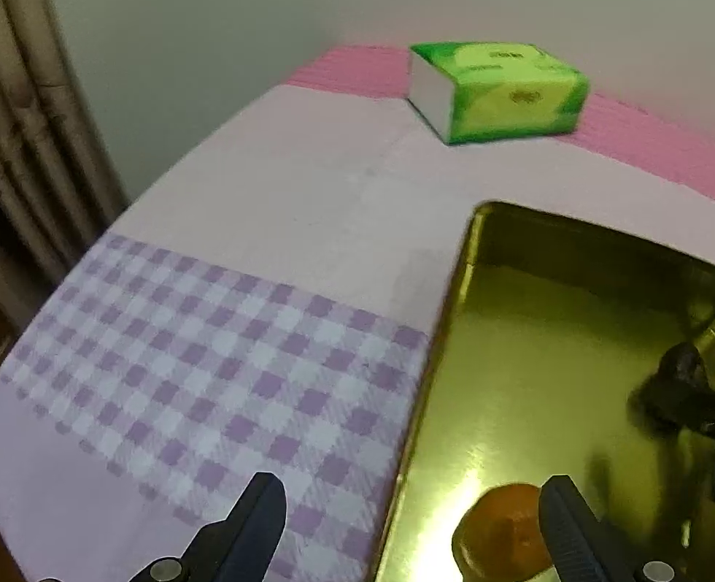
The camera's distance to the surface at (228, 133) is greater than its distance to the surface at (689, 391) by 229 millimeters.
The z-distance from the camera to the surface at (249, 283) is 261 millimeters.
The surface at (262, 98) lies at roughly 433 millimeters from the camera.
The range from the camera to the surface at (446, 558) is 155 millimeters.
Depth comparison of the surface at (163, 372) and the surface at (418, 31): the farther is the surface at (418, 31).
